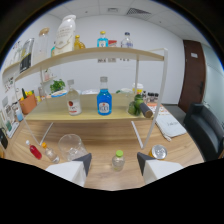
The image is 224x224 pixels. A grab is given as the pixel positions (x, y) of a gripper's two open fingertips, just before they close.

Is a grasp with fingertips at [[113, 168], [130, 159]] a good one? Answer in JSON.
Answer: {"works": false, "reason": "slips"}

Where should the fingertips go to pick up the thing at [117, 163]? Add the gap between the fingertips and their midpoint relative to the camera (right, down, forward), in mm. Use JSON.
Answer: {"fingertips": [[110, 164], [126, 154]], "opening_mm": 55, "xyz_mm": [19, 128, 212]}

